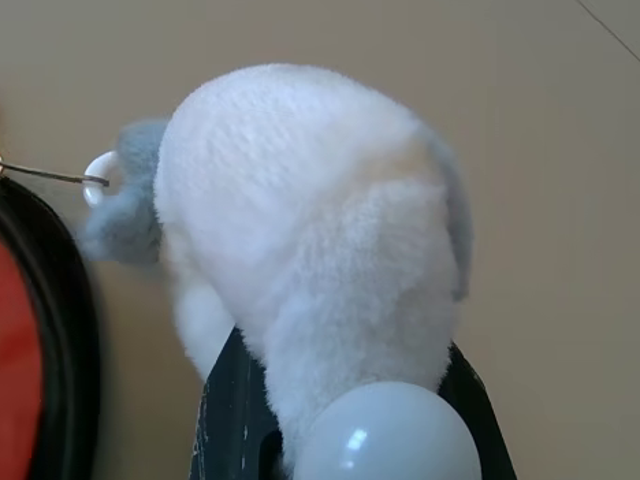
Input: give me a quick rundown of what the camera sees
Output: A fluffy white plush with grey-blue parts fills the middle of the frame, with a black gripper-like part and a shiny white rounded object below it. Part of a red item with a black rim shows at the left edge, and a wire runs to a small white ring near the plush. The background is a plain beige surface.
Input: the spot at <255, 281> further from lens than the spot at <43, 405>
Reply YES or NO.
Output: NO.
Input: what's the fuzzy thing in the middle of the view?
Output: a white plush toy
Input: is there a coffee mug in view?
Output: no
Input: distance from camera to the spot at <15, 245>, in millimeters?
Output: 127 mm.
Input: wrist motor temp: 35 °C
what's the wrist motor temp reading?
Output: 35 °C
Input: Say which is nearer to the lens: the spot at <308, 193> or the spot at <394, 81>.
Output: The spot at <308, 193>.
Input: Find the distance between the spot at <352, 214> and the camera. Measure in millimeters.
Output: 79 mm.
